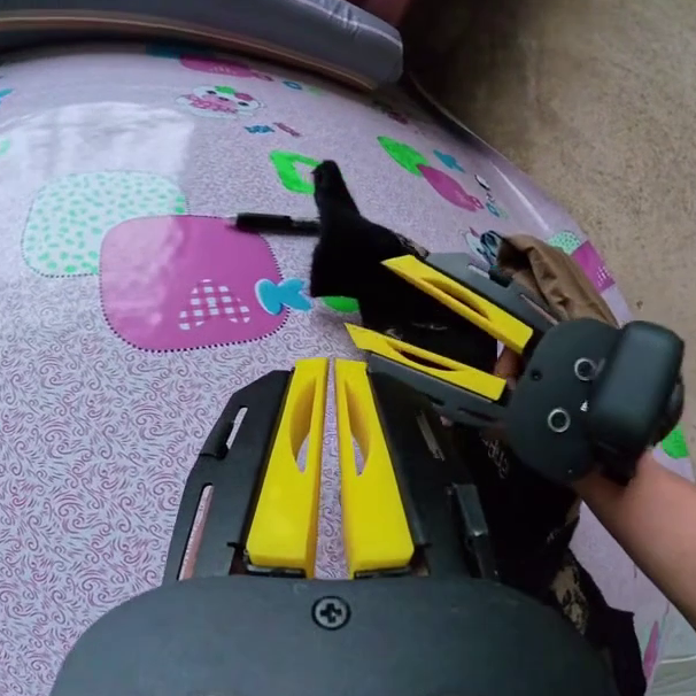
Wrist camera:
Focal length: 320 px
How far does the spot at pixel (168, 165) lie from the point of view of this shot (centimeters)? 24.7 cm
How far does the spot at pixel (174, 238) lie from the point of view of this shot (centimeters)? 21.5 cm
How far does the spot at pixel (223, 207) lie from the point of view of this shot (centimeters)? 25.3 cm
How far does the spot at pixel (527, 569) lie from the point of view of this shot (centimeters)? 19.4 cm
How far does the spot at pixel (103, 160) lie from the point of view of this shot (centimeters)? 21.5 cm
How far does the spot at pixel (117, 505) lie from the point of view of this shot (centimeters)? 12.3 cm
